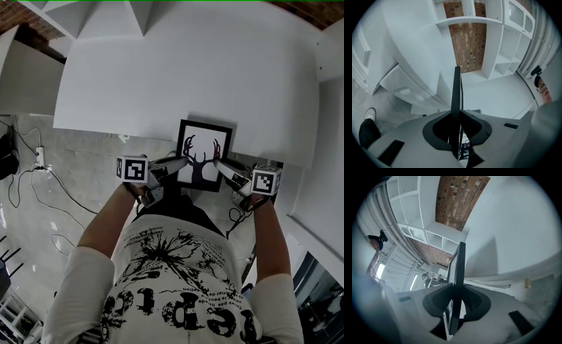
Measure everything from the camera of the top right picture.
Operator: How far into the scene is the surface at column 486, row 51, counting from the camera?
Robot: 57.0 cm
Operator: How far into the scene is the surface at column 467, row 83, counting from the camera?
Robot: 74.7 cm
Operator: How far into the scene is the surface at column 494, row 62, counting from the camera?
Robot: 47.9 cm
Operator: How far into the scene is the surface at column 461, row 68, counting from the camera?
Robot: 89.8 cm
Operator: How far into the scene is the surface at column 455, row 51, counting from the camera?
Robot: 64.4 cm
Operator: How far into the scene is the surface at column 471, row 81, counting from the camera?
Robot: 76.0 cm
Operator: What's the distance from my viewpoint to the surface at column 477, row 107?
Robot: 79.2 cm
